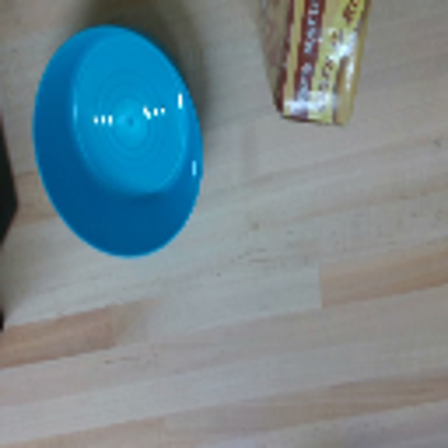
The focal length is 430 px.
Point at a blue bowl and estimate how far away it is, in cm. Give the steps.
Location: (113, 141)
Endpoints: (33, 140), (201, 140)
Span in the image = 201 - 33 = 168 px
Physical span ≈ 14.9 cm
Depth = focal length × physical span / span in the image = 430 × 14.9 / 168 = 38.1 cm
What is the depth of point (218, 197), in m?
0.411
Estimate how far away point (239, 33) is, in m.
0.366
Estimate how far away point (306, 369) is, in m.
0.461
